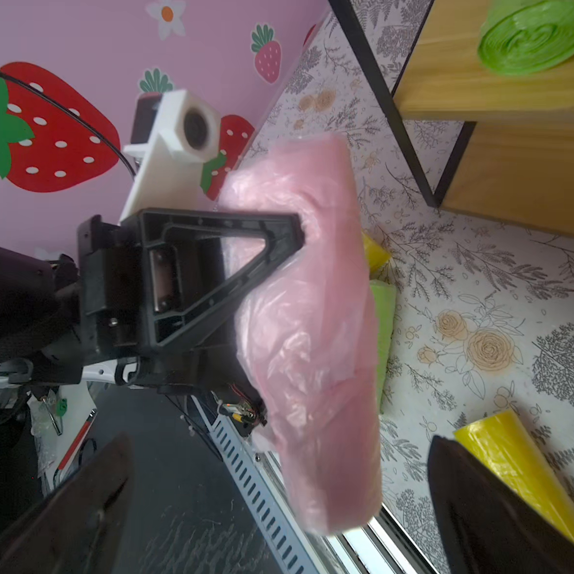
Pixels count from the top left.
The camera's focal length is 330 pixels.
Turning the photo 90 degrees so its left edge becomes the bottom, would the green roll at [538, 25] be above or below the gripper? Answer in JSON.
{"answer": "above"}
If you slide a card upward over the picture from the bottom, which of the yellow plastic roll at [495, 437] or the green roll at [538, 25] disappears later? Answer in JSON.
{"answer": "the green roll"}
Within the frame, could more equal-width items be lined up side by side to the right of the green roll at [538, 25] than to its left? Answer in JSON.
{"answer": "no"}
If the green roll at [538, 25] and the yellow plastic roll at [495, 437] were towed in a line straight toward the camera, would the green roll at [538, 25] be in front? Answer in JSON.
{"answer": "yes"}
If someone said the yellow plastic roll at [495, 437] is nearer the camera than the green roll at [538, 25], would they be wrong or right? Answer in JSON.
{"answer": "wrong"}
